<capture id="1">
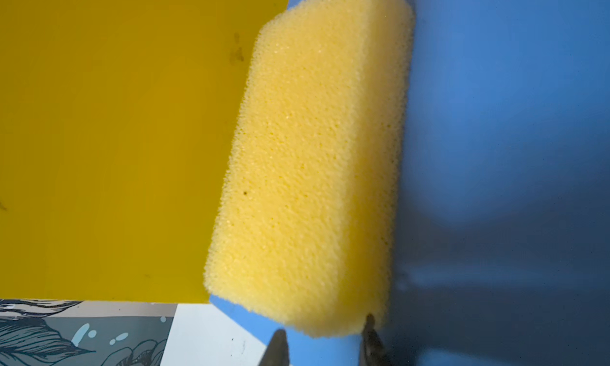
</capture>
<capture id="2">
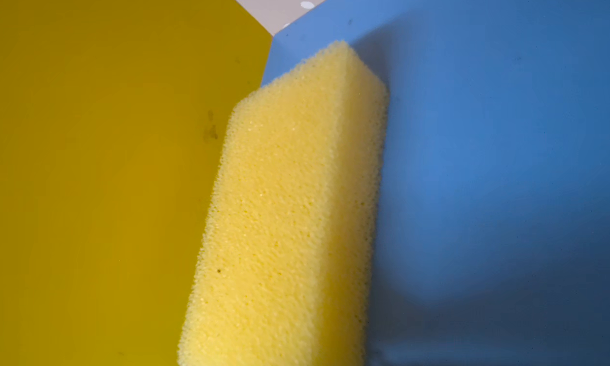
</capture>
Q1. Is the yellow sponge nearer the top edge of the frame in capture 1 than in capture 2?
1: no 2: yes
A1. 2

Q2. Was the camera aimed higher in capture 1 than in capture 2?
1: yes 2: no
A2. 2

